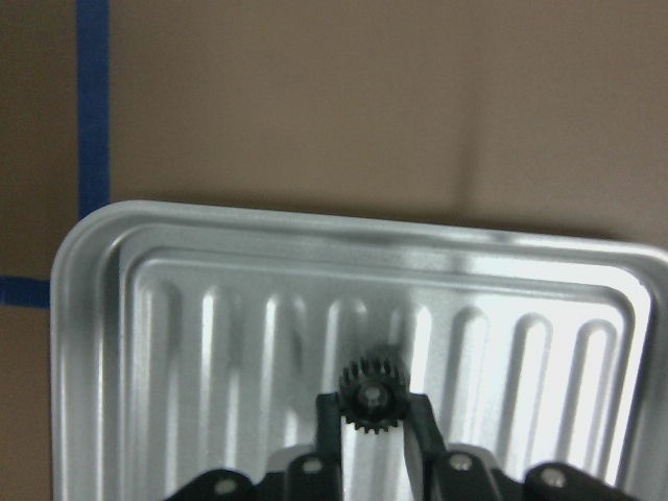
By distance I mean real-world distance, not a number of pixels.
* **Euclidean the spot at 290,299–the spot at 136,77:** 0.08 m
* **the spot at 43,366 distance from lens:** 0.16 m
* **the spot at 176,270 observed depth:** 0.16 m
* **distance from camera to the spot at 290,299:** 0.16 m
